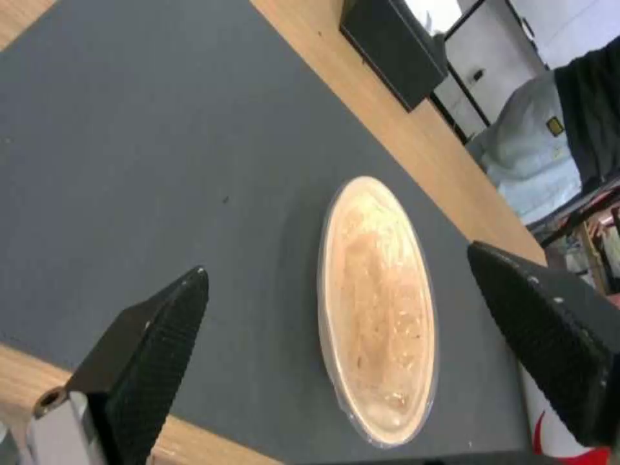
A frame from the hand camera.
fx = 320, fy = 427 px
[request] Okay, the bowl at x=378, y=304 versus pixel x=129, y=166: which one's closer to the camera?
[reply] pixel x=129, y=166
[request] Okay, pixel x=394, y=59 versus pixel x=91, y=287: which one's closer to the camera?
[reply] pixel x=91, y=287
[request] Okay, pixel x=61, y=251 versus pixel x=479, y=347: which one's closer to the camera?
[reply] pixel x=61, y=251
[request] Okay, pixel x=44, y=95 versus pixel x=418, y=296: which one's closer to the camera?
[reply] pixel x=44, y=95
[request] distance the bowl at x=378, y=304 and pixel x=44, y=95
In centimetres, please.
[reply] 33.1
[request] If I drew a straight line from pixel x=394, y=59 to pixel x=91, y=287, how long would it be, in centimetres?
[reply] 53.7
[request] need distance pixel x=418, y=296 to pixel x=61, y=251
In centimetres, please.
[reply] 32.7
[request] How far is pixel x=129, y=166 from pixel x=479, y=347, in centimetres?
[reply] 53.8
